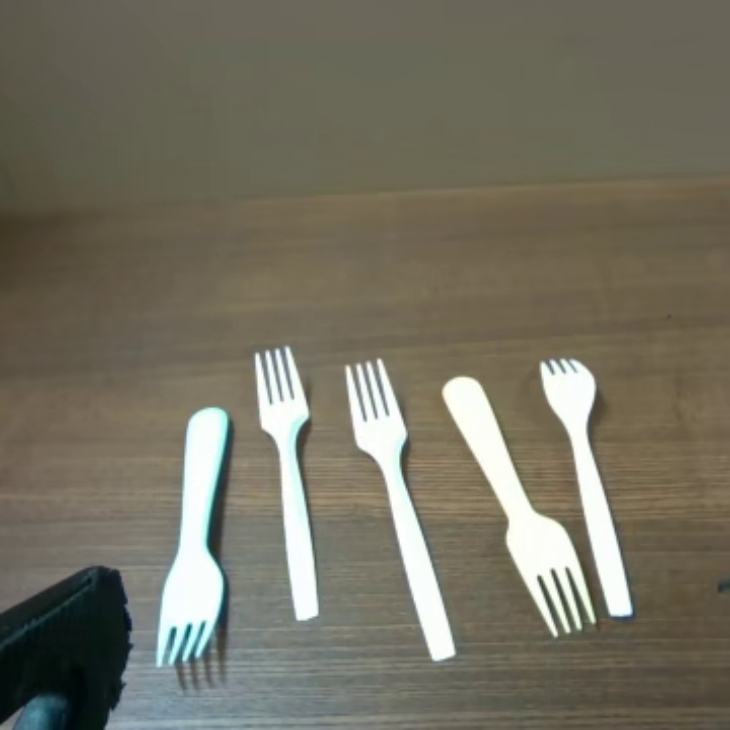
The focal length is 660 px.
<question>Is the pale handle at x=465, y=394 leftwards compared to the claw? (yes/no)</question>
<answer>No</answer>
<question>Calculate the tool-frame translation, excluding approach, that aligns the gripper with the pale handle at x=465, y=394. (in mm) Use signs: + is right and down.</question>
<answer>11, 105</answer>
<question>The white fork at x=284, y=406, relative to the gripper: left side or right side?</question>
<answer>left</answer>
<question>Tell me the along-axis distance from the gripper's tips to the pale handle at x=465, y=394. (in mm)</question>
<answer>255</answer>
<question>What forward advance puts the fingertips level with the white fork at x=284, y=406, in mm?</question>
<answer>256</answer>
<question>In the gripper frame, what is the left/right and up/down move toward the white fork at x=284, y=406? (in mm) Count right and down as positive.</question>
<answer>-92, 113</answer>
